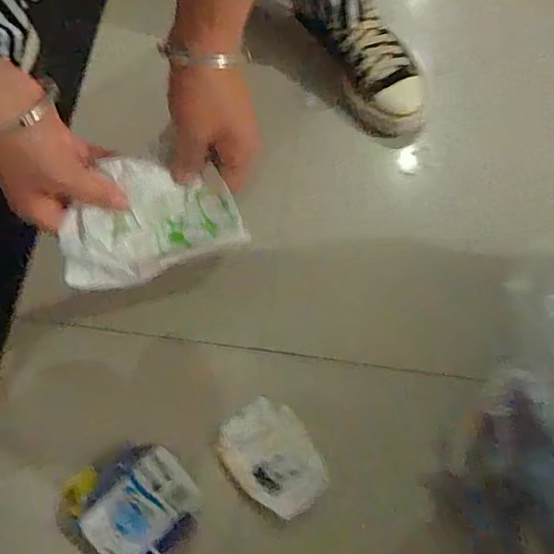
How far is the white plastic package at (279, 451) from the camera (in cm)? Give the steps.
Edges: (238, 411), (311, 506)
Real size ≈ 12.4 cm
Apparent size = sqrt((311 - 238)^2 + (506 - 411)^2) = 120 px
Focal length ≈ 510 px
Distance = focal length * real size / apparent size = 510 * 12.4 / 120 = 52.7 cm
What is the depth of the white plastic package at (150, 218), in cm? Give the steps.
Edges: (57, 234), (250, 236)
Real size ≈ 14.5 cm
Apparent size = sqrt((250 - 57)^2 + (236 - 234)^2) = 193 px
Distance = focal length * real size / apparent size = 510 * 14.5 / 193 = 38.3 cm
